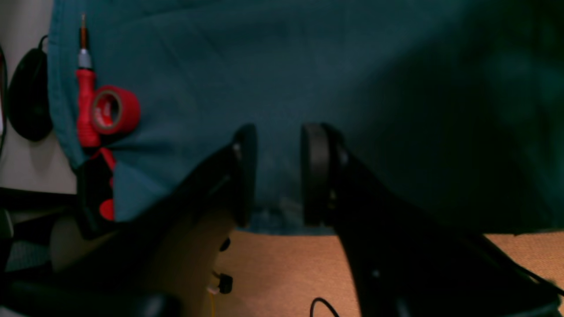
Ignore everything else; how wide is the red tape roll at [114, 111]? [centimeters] 5.0 centimeters
